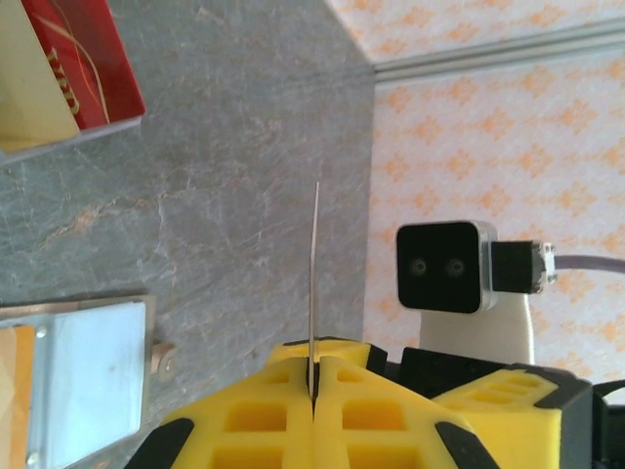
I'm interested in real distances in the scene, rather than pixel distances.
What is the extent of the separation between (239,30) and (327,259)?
1.076ft

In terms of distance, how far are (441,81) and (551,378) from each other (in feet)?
2.475

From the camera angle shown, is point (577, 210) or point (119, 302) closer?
point (119, 302)

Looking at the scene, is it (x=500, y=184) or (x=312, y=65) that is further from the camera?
(x=500, y=184)

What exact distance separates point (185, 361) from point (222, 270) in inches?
3.44

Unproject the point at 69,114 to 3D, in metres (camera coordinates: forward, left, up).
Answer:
(0.177, 0.111, 0.056)

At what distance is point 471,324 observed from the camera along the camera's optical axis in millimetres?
174

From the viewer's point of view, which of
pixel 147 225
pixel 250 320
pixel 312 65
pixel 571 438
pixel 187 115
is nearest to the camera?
pixel 571 438

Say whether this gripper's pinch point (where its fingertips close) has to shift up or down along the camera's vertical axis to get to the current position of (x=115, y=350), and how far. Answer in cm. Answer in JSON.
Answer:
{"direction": "down", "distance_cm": 4.2}

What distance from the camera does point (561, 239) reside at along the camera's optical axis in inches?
25.25

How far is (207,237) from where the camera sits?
0.348m

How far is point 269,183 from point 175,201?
0.463ft

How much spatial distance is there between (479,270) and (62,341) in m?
0.233

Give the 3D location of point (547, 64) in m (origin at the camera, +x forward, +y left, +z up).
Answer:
(0.671, -0.423, 0.301)

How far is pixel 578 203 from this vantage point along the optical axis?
0.634 metres

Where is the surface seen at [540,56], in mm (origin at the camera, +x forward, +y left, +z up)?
(662, -405, 312)

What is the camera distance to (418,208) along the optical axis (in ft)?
2.507

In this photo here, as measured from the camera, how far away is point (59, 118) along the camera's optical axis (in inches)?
6.89

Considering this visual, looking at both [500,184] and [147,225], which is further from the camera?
[500,184]

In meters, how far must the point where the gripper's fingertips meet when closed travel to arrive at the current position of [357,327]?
0.635

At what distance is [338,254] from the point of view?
0.615 metres

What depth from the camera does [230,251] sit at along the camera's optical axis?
377 mm

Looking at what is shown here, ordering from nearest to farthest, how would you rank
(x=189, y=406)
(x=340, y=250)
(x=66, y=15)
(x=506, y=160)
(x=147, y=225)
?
(x=189, y=406)
(x=66, y=15)
(x=147, y=225)
(x=340, y=250)
(x=506, y=160)

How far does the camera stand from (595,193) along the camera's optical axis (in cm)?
62.3

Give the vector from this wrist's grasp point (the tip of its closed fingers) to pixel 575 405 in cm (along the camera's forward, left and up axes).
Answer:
(0.6, -6.9, -1.0)

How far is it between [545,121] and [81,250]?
0.734 meters

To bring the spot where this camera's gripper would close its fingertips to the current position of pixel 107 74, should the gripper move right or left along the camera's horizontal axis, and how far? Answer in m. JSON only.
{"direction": "left", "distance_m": 0.101}
